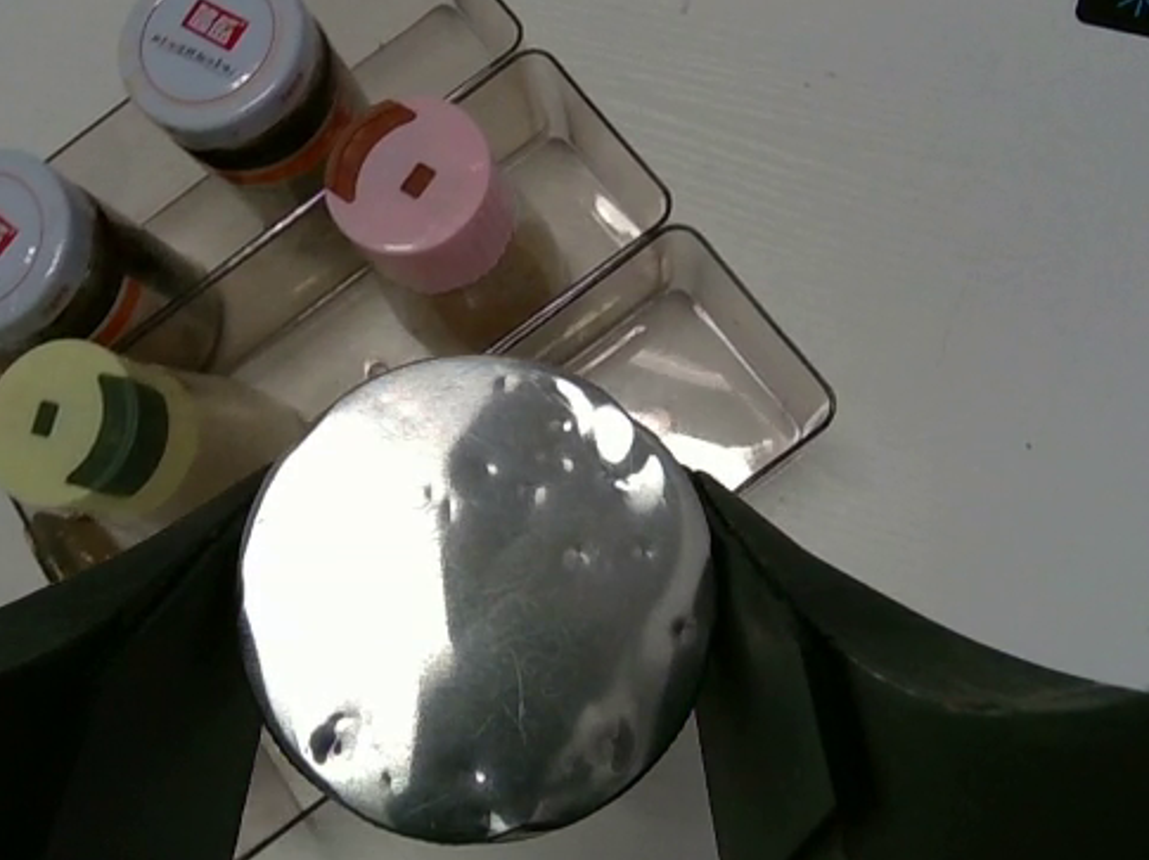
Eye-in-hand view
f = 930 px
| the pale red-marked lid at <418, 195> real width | 2.1 inches. |
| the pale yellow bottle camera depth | 9.8 inches. |
